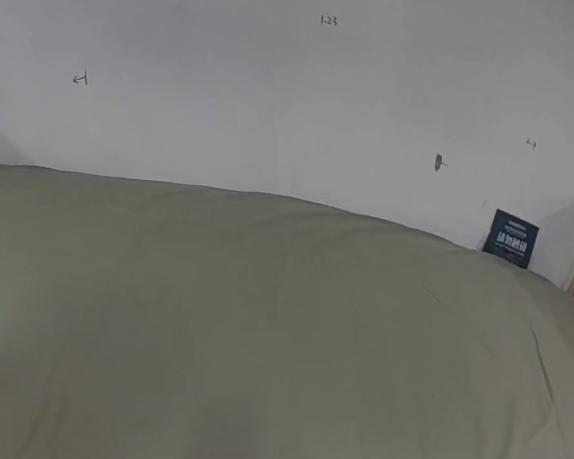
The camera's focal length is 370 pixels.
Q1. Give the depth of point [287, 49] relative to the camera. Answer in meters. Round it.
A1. 0.88m

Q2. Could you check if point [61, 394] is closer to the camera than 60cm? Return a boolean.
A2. True

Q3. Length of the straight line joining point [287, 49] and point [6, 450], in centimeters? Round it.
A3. 96cm

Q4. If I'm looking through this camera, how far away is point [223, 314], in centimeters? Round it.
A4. 42cm

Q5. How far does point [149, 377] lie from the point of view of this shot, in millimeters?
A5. 304mm

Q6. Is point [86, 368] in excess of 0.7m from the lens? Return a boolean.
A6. False

